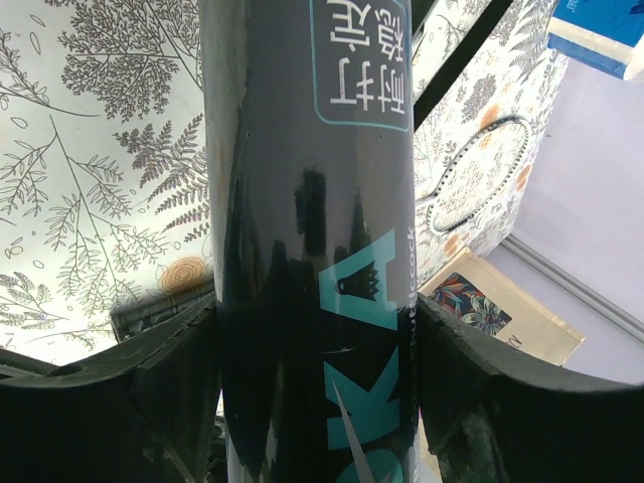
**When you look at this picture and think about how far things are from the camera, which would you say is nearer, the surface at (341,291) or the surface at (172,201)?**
The surface at (341,291)

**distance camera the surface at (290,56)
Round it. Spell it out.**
Four inches

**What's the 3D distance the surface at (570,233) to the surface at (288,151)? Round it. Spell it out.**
Thirty-five inches

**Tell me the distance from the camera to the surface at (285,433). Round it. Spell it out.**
Four inches

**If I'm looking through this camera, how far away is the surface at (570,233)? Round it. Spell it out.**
Thirty-two inches

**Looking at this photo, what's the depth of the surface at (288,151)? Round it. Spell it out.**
Four inches

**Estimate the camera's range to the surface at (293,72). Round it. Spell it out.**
Four inches

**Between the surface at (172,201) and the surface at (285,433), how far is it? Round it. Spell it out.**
Eight inches

